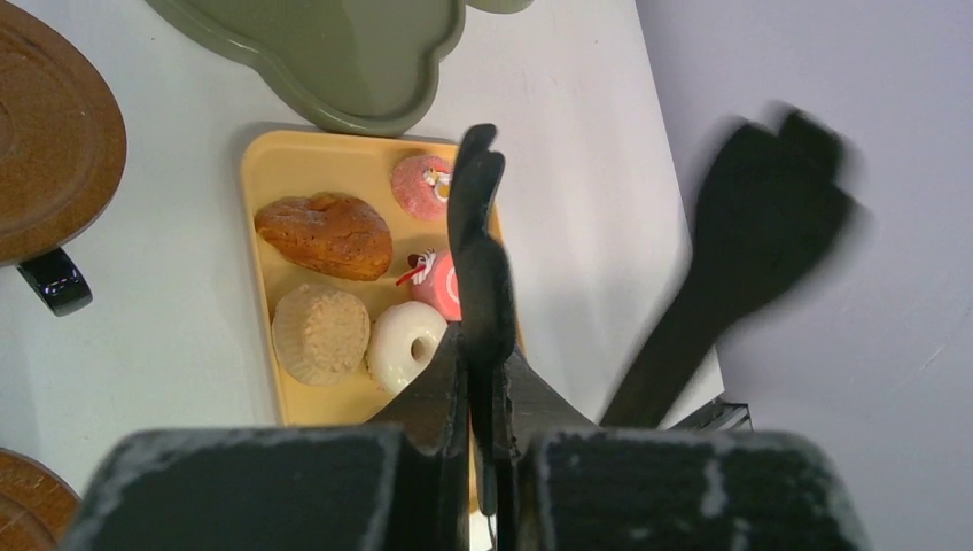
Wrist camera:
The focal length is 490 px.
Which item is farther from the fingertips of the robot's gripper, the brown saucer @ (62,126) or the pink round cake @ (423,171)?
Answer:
the pink round cake
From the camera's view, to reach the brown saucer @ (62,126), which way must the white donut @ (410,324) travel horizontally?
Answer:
left
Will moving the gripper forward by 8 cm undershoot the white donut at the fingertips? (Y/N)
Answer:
Y
